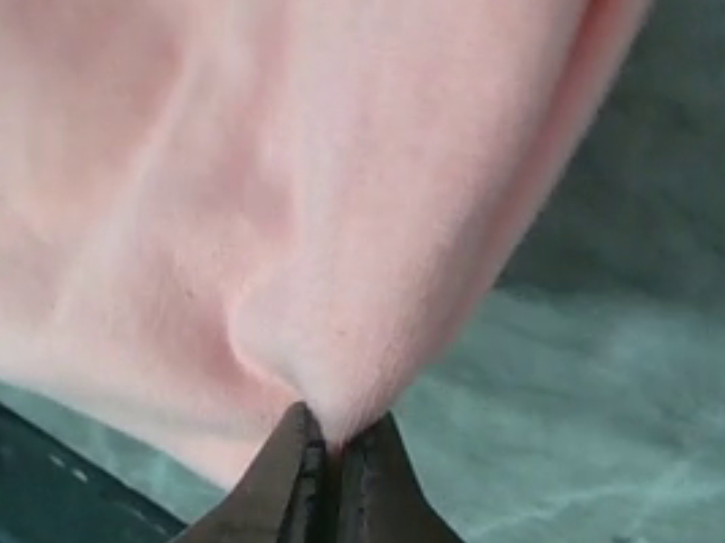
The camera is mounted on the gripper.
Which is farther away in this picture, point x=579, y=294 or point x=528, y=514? Point x=528, y=514.
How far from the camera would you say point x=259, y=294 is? Approximately 17.4cm.
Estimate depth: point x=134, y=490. Approximately 33.0cm.
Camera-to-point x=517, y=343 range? Approximately 20.9cm.
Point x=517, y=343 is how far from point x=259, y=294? Approximately 5.9cm.
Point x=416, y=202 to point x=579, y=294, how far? Approximately 6.6cm.
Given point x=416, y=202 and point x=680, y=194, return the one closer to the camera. Point x=416, y=202.
